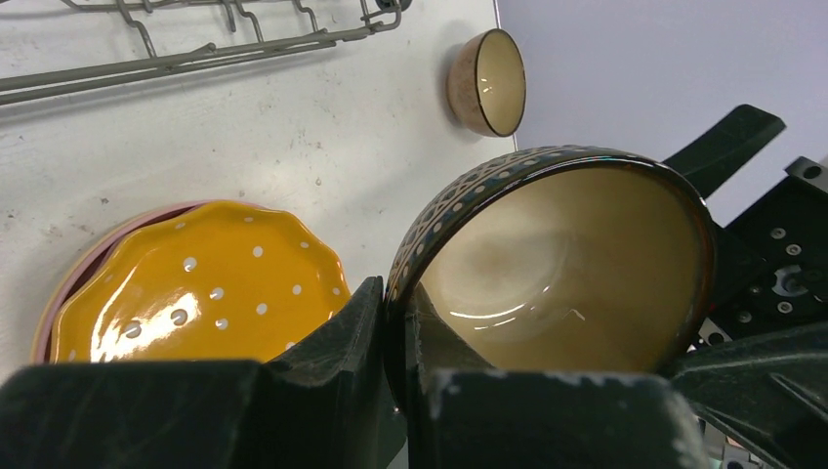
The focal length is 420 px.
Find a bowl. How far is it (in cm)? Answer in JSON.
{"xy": [487, 77], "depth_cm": 56.4}
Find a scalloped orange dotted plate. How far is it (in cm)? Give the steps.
Pixel: (217, 285)
Edge pixels: (87, 282), (343, 280)
Apparent size = sqrt((343 - 87)^2 + (282 - 280)^2) = 256 px
Actual size: about 16.5 cm
Depth = focal length * actual size / apparent size = 420 * 16.5 / 256 = 27.1 cm
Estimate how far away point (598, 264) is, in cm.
15.7
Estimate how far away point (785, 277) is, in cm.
18.7
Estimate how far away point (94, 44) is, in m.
0.258
